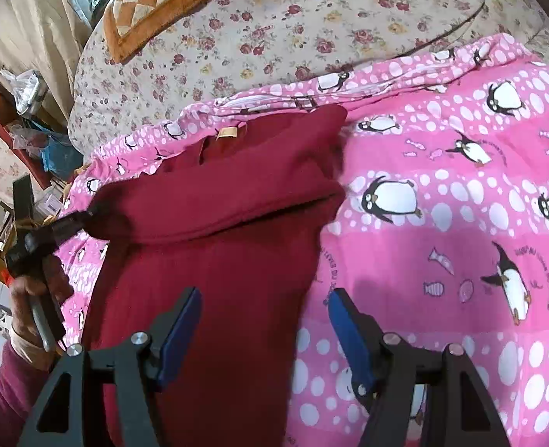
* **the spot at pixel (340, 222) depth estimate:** 19 cm
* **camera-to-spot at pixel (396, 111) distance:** 26 cm
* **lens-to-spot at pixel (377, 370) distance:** 6 cm
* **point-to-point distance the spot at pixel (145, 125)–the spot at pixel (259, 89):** 32 cm
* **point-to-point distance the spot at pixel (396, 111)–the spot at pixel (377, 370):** 30 cm
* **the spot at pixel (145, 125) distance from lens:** 48 cm
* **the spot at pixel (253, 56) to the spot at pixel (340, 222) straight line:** 33 cm
